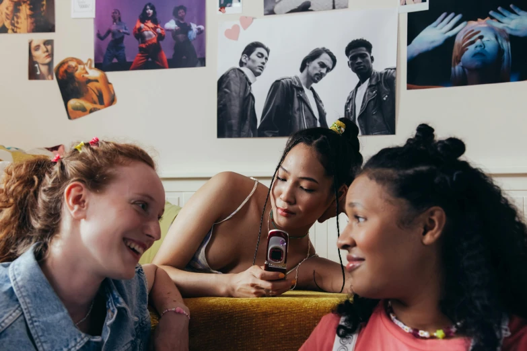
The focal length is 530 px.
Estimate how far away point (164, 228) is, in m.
1.682
